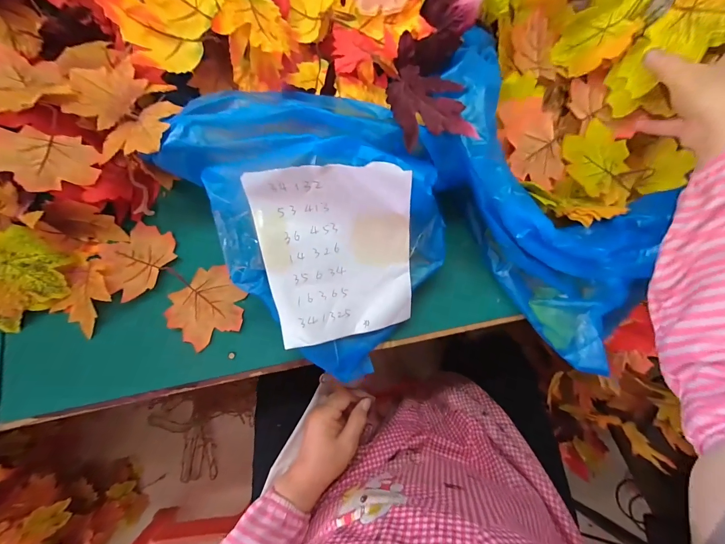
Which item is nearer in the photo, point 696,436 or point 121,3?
point 696,436

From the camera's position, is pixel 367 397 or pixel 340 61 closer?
pixel 340 61

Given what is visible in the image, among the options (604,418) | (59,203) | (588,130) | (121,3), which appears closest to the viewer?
(121,3)

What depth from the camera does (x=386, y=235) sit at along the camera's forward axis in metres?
0.304

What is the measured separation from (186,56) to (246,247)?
0.730ft

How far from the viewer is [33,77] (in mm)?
360

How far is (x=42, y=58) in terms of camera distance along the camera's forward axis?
0.376m

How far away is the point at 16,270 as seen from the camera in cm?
34.0

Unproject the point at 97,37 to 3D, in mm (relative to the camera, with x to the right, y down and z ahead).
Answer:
(-345, -305, 414)

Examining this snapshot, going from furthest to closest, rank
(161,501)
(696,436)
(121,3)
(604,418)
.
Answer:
(161,501)
(604,418)
(121,3)
(696,436)

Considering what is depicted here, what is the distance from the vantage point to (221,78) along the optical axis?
1.249ft

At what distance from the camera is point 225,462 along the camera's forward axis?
3.295ft

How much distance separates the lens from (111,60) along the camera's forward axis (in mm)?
355

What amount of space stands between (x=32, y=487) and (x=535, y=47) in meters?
1.297

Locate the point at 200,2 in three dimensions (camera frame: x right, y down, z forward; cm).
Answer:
(-16.7, -27.7, 32.8)

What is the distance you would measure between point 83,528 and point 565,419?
125.5 centimetres

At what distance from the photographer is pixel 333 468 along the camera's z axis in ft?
1.223

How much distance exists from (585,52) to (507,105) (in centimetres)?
12.6

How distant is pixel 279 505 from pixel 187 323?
226mm

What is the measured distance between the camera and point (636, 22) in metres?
0.358

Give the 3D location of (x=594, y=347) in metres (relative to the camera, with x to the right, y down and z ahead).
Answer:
(0.243, 0.079, 0.333)

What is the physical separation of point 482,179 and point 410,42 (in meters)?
0.145
